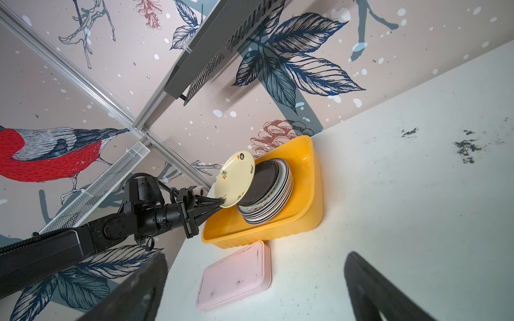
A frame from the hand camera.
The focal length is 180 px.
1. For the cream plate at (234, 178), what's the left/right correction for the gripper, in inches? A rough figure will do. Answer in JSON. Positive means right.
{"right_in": -2}
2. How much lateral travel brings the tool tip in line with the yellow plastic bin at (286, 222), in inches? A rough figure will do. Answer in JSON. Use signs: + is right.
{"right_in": 2}
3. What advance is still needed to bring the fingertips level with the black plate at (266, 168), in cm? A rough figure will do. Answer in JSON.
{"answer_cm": 38}
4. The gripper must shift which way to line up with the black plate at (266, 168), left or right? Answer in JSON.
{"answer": "right"}
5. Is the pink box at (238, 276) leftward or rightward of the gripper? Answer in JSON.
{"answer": "left"}
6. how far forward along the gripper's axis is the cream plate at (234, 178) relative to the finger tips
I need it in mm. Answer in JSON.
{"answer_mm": 366}
